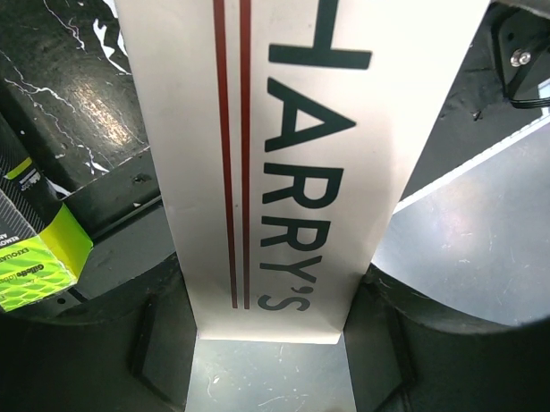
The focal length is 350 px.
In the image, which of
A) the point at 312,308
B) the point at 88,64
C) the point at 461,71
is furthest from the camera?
the point at 461,71

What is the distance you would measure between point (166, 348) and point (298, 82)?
71 millimetres

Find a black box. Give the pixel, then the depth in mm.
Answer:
(26, 248), 221 mm

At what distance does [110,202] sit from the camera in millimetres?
278

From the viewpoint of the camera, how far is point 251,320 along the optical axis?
0.123 metres

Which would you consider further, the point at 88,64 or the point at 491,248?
the point at 491,248

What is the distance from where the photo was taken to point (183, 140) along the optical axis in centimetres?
7.3

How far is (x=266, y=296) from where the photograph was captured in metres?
0.112

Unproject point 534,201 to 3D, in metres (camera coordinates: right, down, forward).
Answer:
(0.286, -0.005, 0.378)

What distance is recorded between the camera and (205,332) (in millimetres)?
130

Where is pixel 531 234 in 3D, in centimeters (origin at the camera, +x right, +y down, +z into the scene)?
(29.9, 3.3, 40.0)

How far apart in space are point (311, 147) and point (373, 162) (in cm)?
1.4

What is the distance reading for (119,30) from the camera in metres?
0.227

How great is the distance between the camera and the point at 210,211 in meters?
0.087

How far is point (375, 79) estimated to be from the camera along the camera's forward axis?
61 millimetres

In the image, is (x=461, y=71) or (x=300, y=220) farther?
(x=461, y=71)

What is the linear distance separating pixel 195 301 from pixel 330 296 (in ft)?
0.144

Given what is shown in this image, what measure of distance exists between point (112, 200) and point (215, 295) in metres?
0.201
